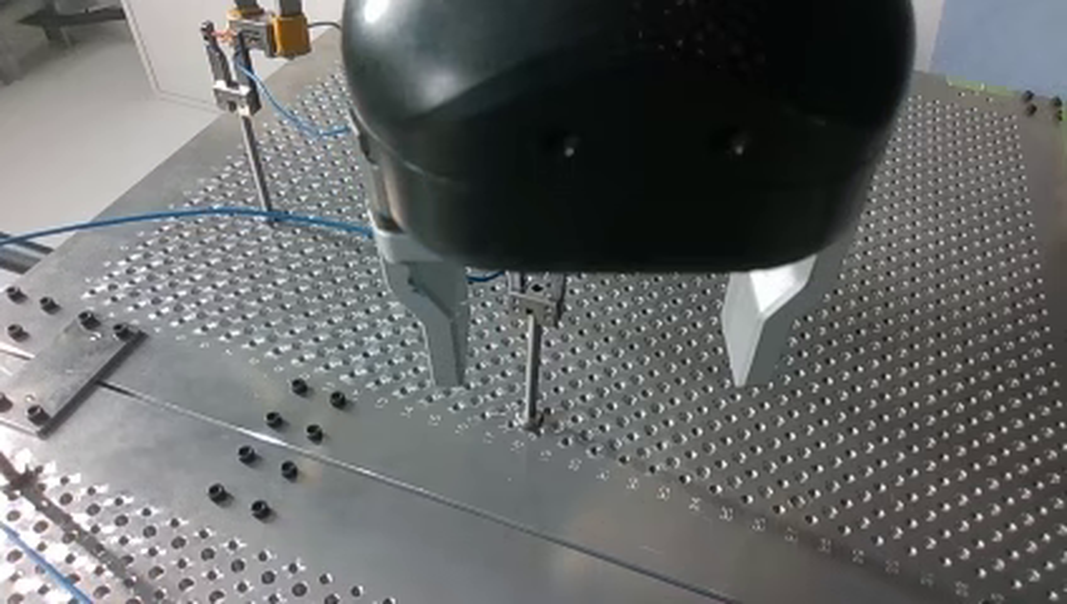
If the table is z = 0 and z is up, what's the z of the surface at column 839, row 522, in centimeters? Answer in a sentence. Its height is 0.0 centimetres.
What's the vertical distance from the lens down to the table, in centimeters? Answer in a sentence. It's 42.4 centimetres up.
